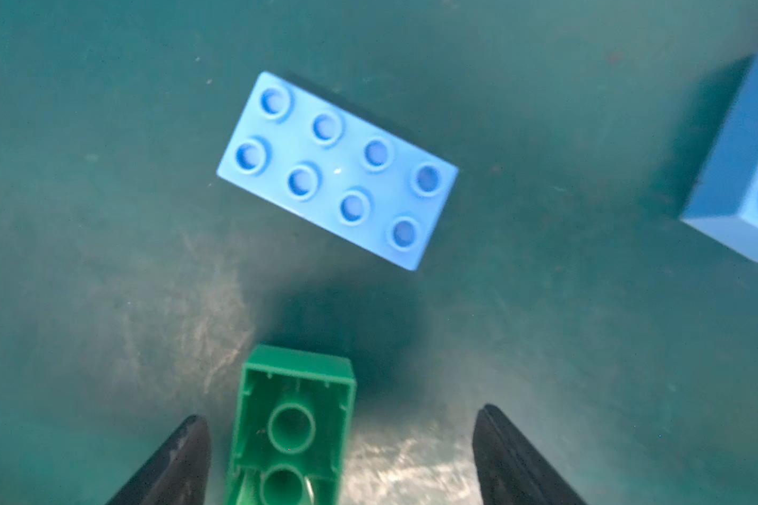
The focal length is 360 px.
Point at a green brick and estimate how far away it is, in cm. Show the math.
Location: (297, 387)
Opposite edges: (234, 426), (346, 441)
Size in pixels = √((346 - 234)² + (441 - 426)²) = 113 px
Real size ≈ 3.2 cm
Depth = focal length · real size / size in pixels = 360 · 3.2 / 113 = 10.2 cm
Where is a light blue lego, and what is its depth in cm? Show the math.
Location: (322, 163)
Opposite edges: (238, 122), (437, 220)
Size in pixels = √((437 - 238)² + (220 - 122)²) = 222 px
Real size ≈ 6.4 cm
Depth = focal length · real size / size in pixels = 360 · 6.4 / 222 = 10.4 cm
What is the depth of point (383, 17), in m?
0.125
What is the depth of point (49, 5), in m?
0.122
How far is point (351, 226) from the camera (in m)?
0.105
